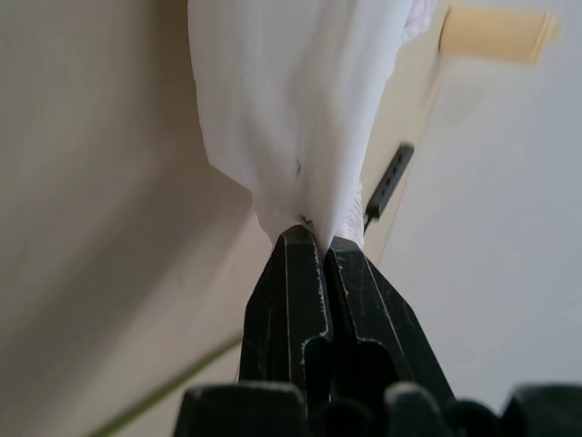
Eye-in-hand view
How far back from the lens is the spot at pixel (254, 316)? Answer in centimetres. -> Around 6.3 cm.
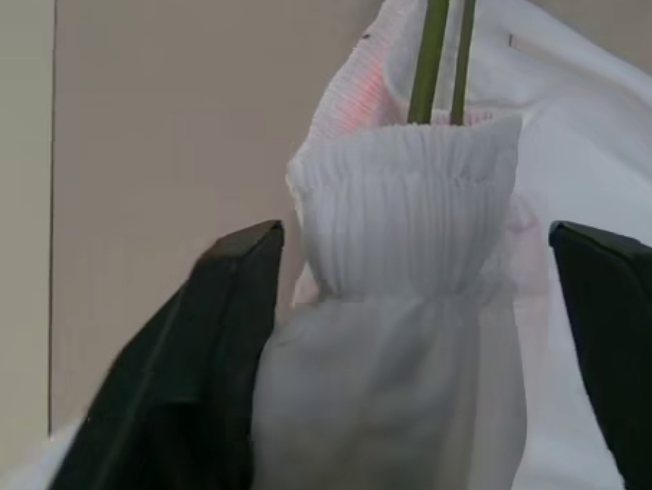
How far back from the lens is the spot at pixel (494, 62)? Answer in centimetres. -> Around 27.9 cm.
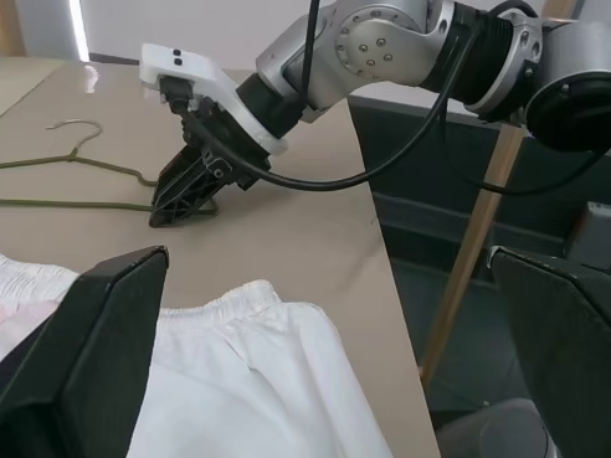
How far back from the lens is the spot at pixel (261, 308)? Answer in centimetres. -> Around 31.0 cm.
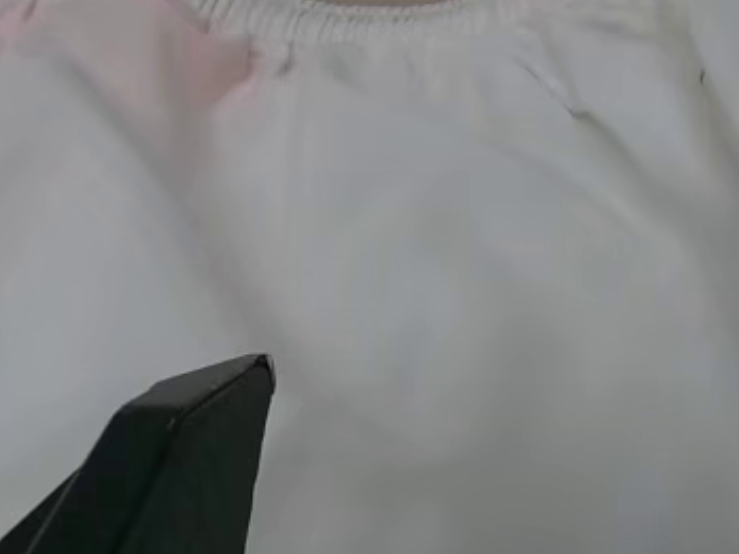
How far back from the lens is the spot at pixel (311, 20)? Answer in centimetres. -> Around 26.5 cm.
